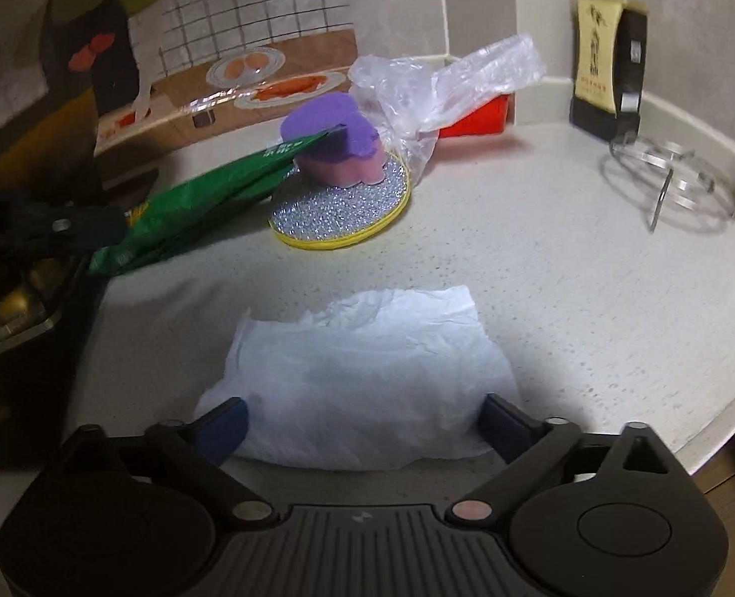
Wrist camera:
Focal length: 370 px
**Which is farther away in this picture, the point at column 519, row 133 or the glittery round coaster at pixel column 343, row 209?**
point at column 519, row 133

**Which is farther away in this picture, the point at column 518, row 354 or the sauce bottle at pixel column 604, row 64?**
sauce bottle at pixel column 604, row 64

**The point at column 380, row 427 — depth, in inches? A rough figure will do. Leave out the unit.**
6

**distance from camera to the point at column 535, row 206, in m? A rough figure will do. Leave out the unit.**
0.28

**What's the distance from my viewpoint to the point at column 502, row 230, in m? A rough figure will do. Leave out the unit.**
0.26

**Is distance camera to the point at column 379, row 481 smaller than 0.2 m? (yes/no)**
yes

